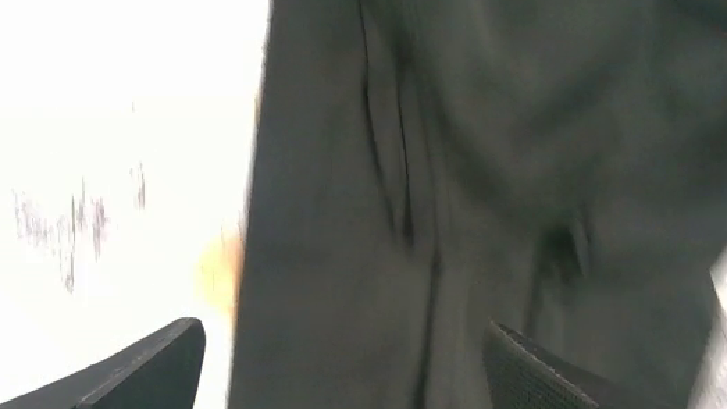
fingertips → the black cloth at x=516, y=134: 11 cm
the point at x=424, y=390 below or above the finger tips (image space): below
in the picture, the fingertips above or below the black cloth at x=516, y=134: below
